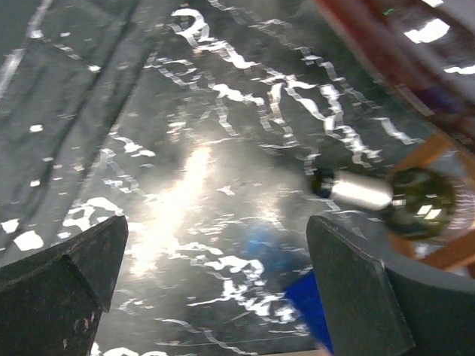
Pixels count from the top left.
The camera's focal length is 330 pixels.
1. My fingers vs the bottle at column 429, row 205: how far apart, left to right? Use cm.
19.5 cm right.
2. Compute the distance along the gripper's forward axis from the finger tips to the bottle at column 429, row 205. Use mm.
88 mm more.
